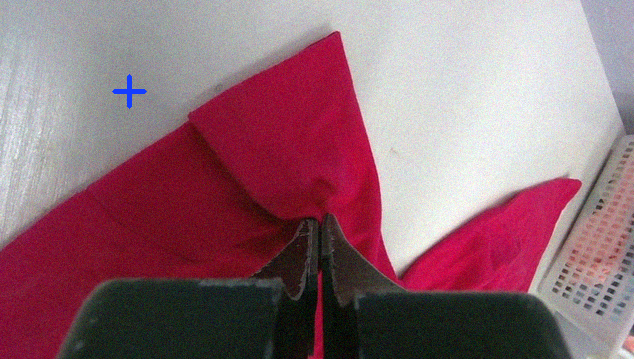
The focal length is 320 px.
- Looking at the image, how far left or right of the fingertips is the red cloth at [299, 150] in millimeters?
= 9 left
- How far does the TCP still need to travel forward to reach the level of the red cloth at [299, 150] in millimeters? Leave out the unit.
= 18
